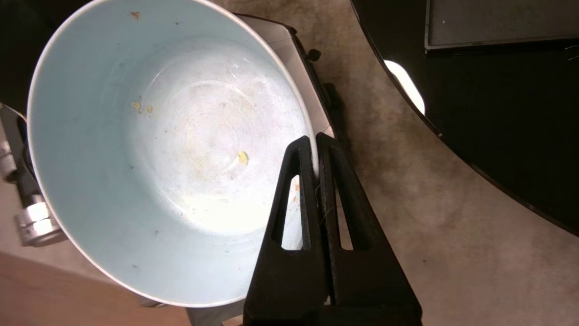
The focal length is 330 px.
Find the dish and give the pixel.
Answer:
(163, 167)

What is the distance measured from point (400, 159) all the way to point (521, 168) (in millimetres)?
459

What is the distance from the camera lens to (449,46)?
0.360m

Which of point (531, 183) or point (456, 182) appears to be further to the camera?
point (456, 182)

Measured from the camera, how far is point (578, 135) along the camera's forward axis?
32.9 centimetres

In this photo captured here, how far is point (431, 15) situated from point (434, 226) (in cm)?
55.1

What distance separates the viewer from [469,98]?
1.187 feet

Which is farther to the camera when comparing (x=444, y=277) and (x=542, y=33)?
(x=444, y=277)

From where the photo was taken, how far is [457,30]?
35.6 centimetres

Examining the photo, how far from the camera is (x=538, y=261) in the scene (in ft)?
2.316

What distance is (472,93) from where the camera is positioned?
1.186 feet

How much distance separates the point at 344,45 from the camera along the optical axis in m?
0.848

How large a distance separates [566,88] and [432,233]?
51.4 cm

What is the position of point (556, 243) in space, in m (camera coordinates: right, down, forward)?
(0.566, 0.171, 0.694)

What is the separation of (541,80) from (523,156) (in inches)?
3.18

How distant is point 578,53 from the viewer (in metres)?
0.329

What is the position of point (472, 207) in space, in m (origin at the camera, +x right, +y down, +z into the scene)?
(0.418, 0.101, 0.749)

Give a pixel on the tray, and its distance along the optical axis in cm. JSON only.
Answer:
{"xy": [515, 9], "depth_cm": 33.4}
